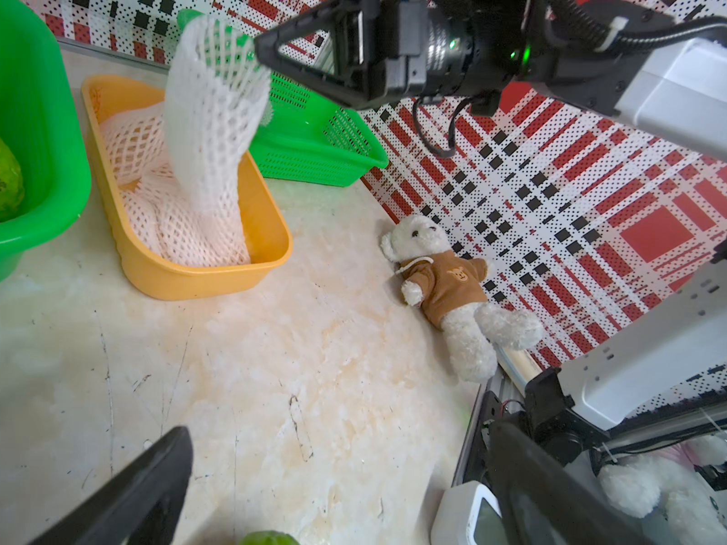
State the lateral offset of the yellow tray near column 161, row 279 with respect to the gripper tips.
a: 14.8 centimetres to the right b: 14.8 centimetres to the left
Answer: b: 14.8 centimetres to the left
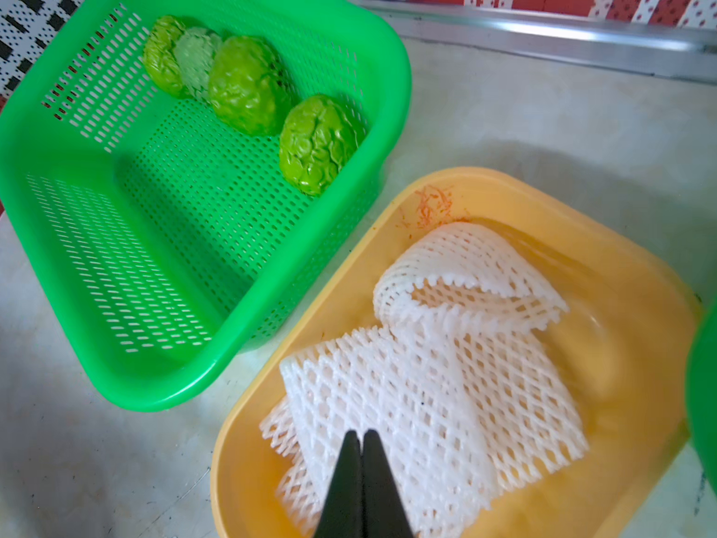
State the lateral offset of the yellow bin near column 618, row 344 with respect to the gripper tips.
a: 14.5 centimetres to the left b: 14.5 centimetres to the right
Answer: b: 14.5 centimetres to the right
